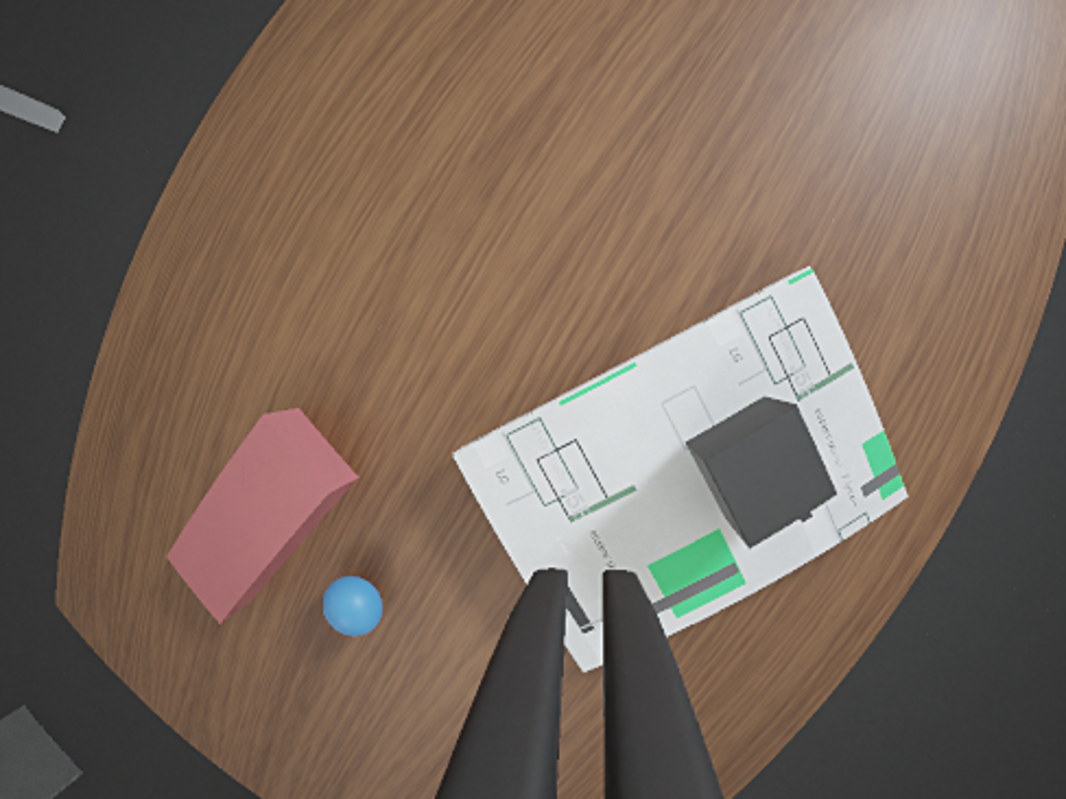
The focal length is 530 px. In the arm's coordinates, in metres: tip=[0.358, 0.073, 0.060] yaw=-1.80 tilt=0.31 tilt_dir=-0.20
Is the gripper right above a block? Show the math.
Block: pixel (763, 468)
Going straight down, the gripper lands at: (590, 454)
Gap right in the picture ≈ 0.064 m
Gap up in the picture ≈ 0.003 m
Picture right, in the arm's axes = (cos(yaw), sin(yaw)) = (cos(-1.80), sin(-1.80)) = (-0.227, -0.974)
Picture up, in the arm's axes = (-sin(yaw), cos(yaw)) = (0.974, -0.227)
Move = gap right × picture right + gap up × picture up = 0.064 × (-0.227, -0.974) + 0.003 × (0.974, -0.227) = (-0.012, -0.063) m
Goal = tip + move = (0.358, 0.073) + (-0.012, -0.063) = (0.346, 0.010) m
Distance to move = √((-0.012)² + (-0.063)²) = 0.064 m
Lined up (within 0.02 m)? 0.064 ≥ 0.02, so no
